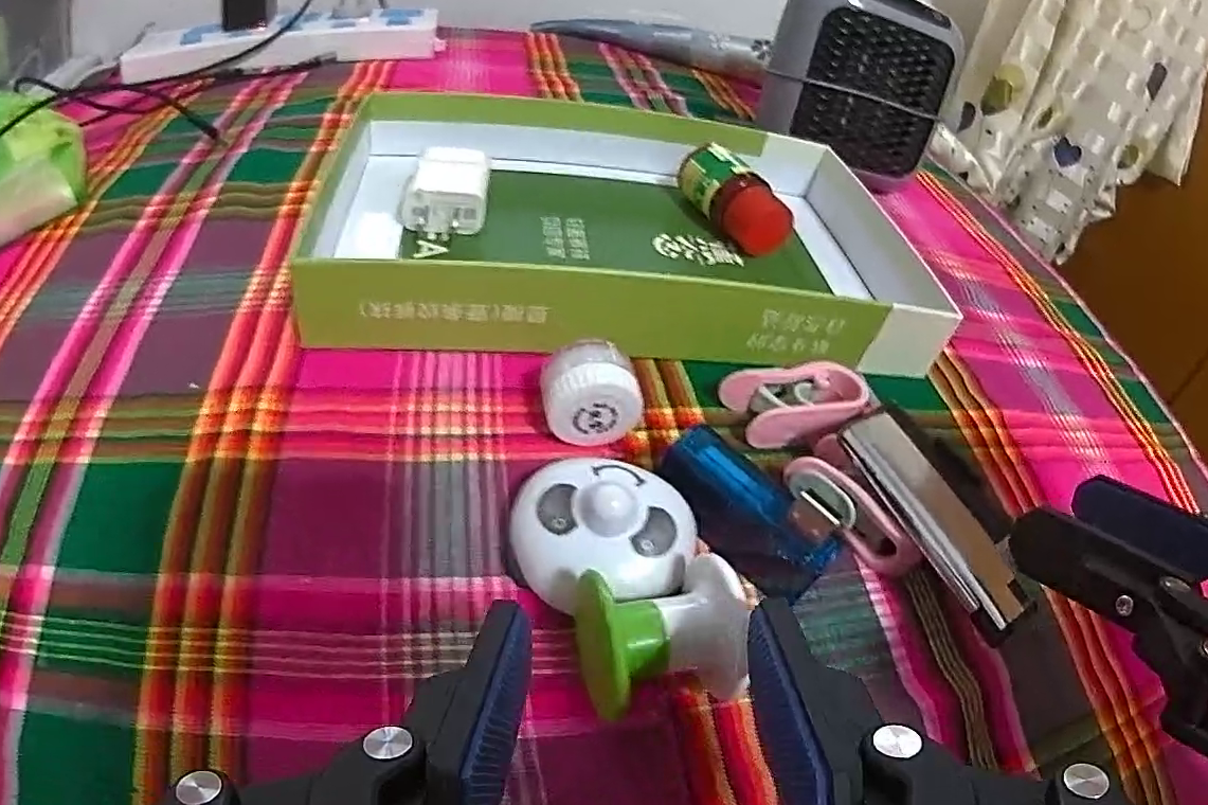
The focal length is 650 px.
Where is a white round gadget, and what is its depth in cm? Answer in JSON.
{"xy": [615, 520], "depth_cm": 15.0}
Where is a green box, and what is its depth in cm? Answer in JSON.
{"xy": [850, 252], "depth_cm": 30.2}
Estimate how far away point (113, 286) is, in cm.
19.2
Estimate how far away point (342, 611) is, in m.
0.141
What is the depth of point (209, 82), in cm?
33.4
